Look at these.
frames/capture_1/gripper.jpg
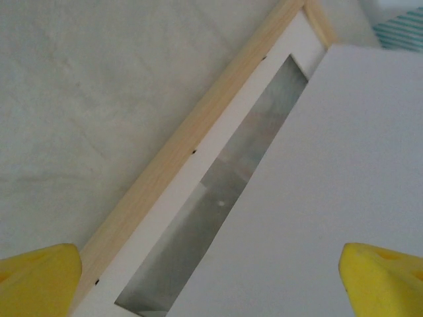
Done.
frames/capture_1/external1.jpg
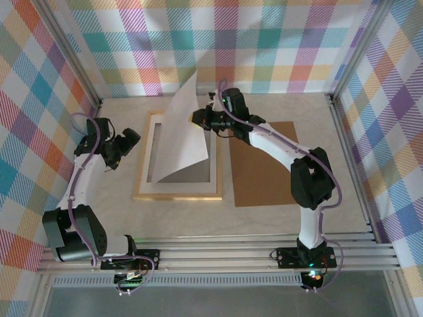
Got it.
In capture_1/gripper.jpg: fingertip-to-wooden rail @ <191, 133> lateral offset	15 mm to the left
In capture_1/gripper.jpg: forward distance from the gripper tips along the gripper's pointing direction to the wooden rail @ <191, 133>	147 mm
